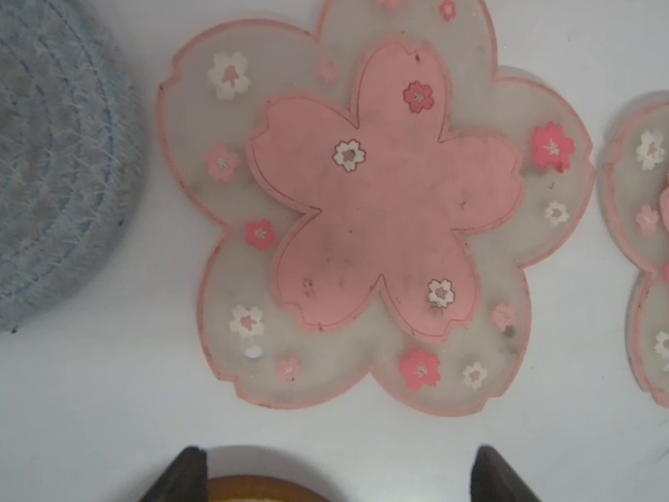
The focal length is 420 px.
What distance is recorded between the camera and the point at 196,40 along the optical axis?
5.15 inches

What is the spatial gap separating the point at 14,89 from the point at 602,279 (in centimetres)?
21.0

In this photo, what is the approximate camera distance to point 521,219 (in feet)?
0.513

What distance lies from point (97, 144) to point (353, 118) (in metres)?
0.080

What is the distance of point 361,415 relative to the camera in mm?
151

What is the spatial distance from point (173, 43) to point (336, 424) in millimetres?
130

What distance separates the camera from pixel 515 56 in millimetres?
152

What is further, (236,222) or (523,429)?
(523,429)

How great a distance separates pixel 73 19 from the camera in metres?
0.122

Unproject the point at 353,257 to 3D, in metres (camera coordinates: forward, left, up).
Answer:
(0.145, -0.007, -0.002)

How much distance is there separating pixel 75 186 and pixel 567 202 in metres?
0.170

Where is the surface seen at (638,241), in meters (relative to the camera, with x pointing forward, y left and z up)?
(0.166, -0.122, 0.004)

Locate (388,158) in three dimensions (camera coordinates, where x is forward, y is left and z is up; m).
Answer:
(0.145, -0.019, 0.030)

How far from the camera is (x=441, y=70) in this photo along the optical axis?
0.146 m

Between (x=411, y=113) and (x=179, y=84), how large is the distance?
77 millimetres

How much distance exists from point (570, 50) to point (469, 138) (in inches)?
2.12

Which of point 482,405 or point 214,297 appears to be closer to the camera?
point 214,297

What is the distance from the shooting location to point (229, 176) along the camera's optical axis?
0.445ft

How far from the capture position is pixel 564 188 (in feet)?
0.521

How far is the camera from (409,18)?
14.3 centimetres

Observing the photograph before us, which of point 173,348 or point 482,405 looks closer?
point 173,348
